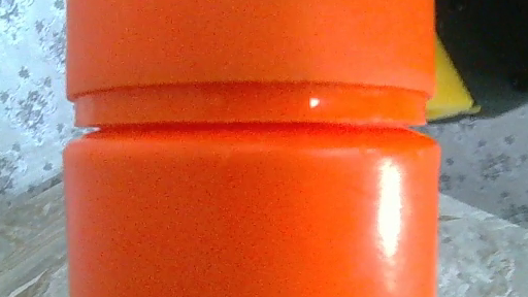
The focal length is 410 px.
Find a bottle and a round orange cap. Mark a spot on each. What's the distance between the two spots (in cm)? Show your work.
Bottle: pixel (251, 185), depth ≈ 4.4 cm
Round orange cap: pixel (203, 1), depth ≈ 4.4 cm
Offset in the image plane ≈ 2.0 cm
Depth offset = 4.4 - 4.4 = 0.0 cm
Distance = sqrt(offset in the image plane^2 + depth offset^2) = sqrt(2.0^2 + 0.0^2) = 2.0 cm
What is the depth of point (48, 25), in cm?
45.4
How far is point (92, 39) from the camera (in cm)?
5.0
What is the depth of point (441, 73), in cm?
10.7
